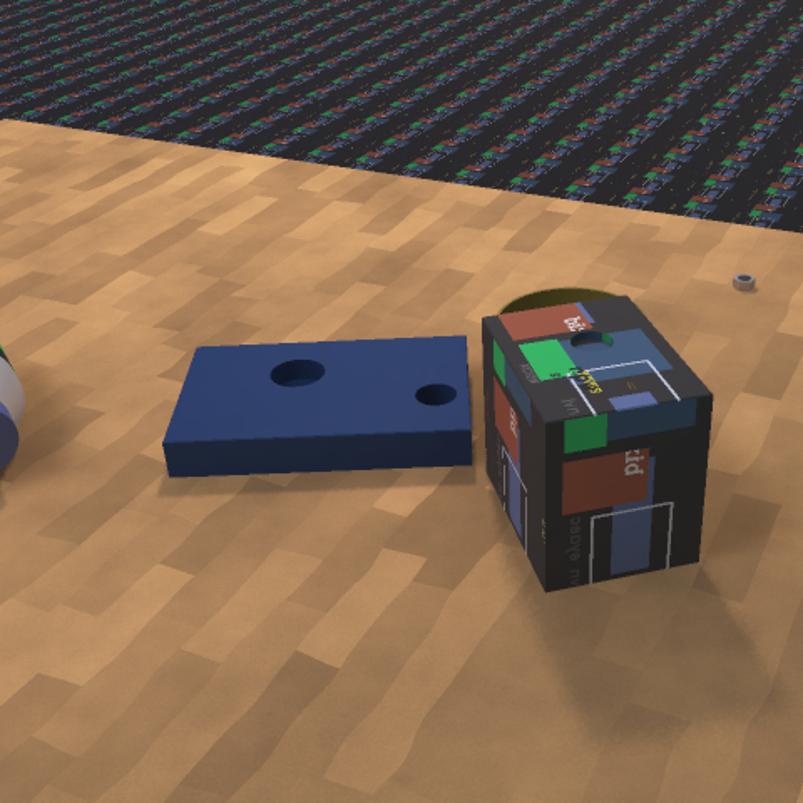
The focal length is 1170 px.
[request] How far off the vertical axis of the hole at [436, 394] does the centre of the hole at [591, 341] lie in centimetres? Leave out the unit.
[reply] 8
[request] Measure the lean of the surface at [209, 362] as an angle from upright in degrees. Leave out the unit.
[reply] 90
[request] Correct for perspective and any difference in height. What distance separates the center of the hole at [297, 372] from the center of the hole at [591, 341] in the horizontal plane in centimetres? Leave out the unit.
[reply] 14
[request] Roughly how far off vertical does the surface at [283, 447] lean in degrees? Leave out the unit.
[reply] 1
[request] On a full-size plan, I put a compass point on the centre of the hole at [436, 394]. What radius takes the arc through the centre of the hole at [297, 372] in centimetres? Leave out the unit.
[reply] 6
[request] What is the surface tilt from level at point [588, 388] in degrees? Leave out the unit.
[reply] 0
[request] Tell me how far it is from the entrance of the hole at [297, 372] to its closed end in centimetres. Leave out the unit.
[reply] 1
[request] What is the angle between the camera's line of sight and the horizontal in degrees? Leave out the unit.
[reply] 31
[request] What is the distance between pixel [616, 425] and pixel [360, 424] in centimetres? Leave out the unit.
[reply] 13
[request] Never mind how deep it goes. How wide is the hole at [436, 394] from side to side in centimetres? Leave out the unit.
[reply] 2
